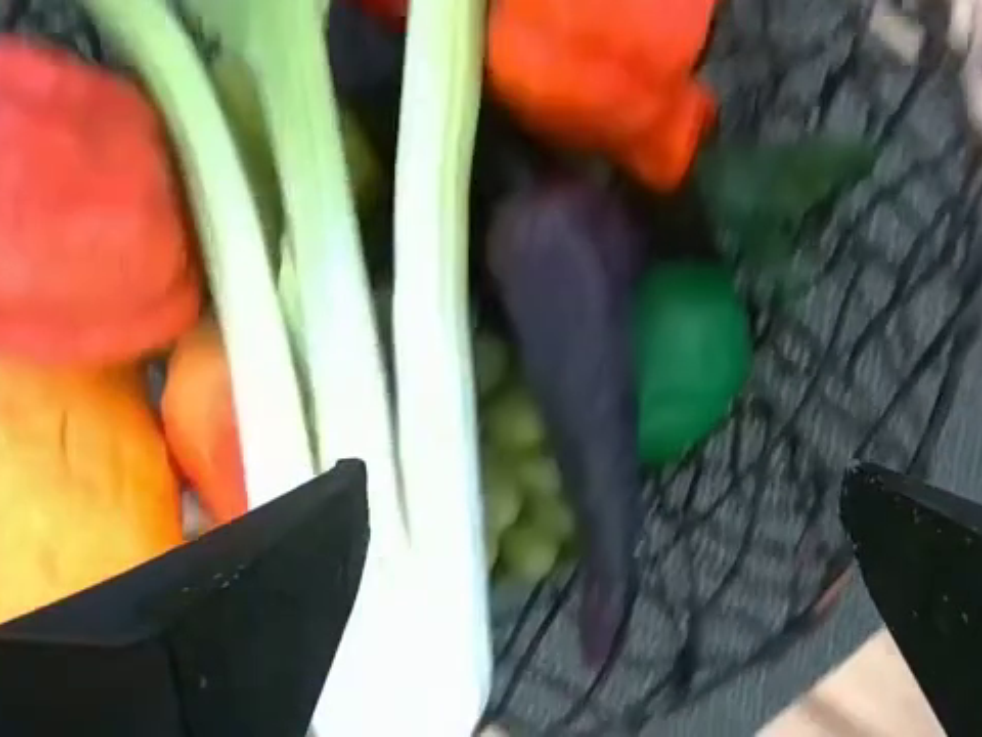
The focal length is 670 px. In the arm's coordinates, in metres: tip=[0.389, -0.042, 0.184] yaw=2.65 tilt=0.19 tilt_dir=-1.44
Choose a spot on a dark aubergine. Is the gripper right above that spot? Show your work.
Dark aubergine: at (588, 326)
Where the gripper would land: (625, 376)
Gap right in the picture ≈ -0.010 m
Gap up in the picture ≈ 0.015 m
Picture right, in the arm's axes = (cos(yaw), sin(yaw)) = (cos(2.65), sin(2.65)) = (-0.882, 0.472)
Picture up, in the arm's axes = (-sin(yaw), cos(yaw)) = (-0.472, -0.882)
Move = gap right × picture right + gap up × picture up = -0.010 × (-0.882, 0.472) + 0.015 × (-0.472, -0.882) = (0.002, -0.018) m
Target = tip + move = (0.389, -0.042) + (0.002, -0.018) = (0.391, -0.060) m
Length of the move = √(0.002² + (-0.018)²) = 0.018 m
Lined up (within 0.02 m)? 0.018 < 0.02, so yes
